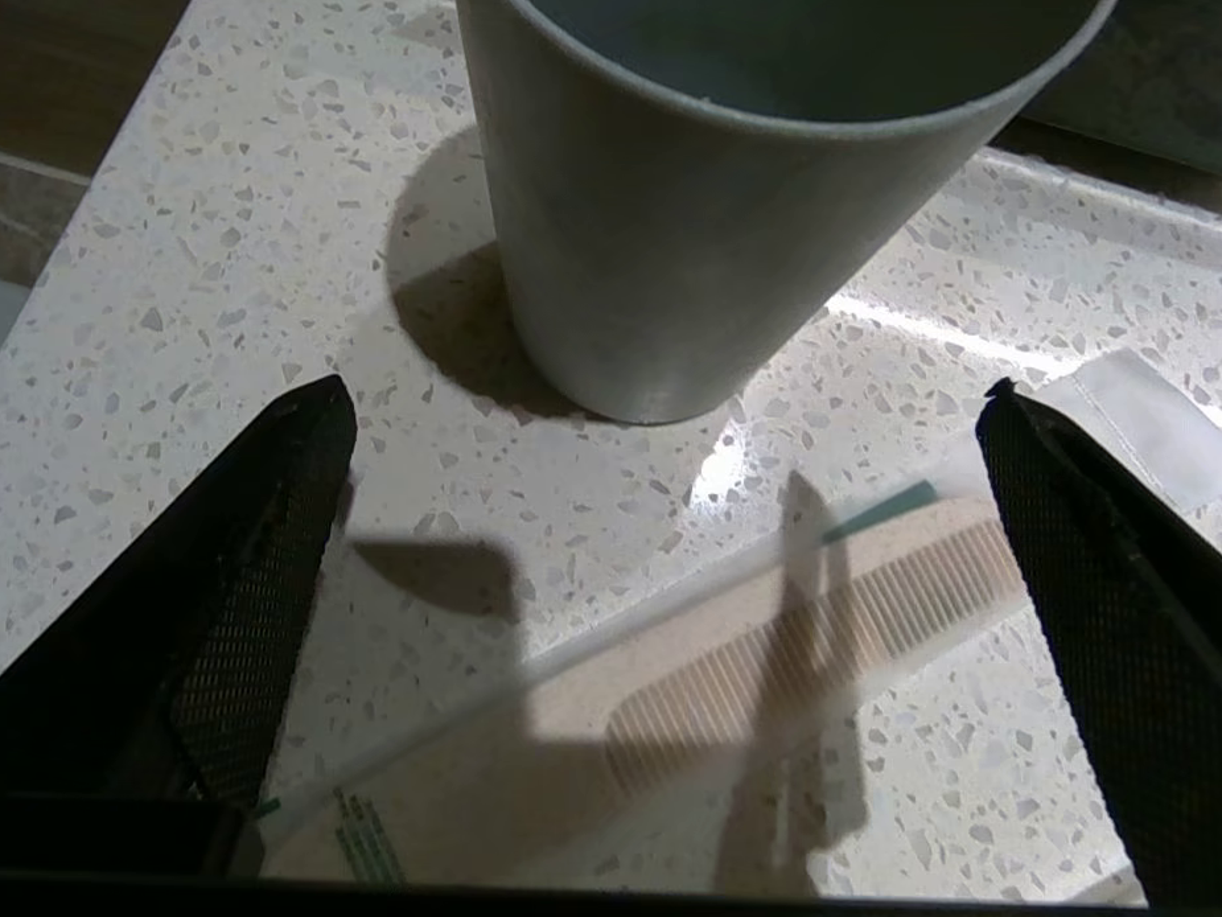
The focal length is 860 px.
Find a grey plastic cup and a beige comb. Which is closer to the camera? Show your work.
Grey plastic cup: at (642, 181), depth ~ 9.2 cm
Beige comb: at (724, 683), depth ~ 17.2 cm
Depths: 9.2 < 17.2
Closer: grey plastic cup
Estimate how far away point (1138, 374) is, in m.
0.199
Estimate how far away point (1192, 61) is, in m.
0.180
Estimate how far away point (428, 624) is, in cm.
17.2
